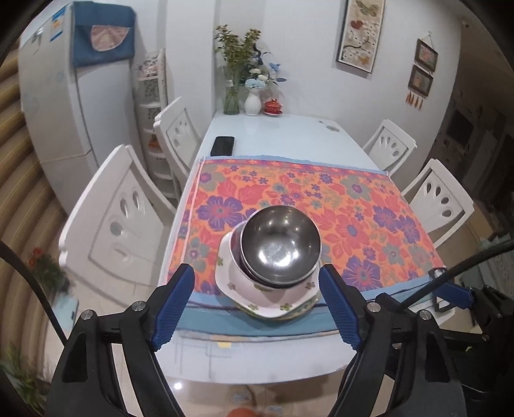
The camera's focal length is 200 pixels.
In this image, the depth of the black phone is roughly 0.728 m.
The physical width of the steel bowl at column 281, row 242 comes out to 0.120 m.
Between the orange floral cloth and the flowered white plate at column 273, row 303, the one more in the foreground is the flowered white plate.
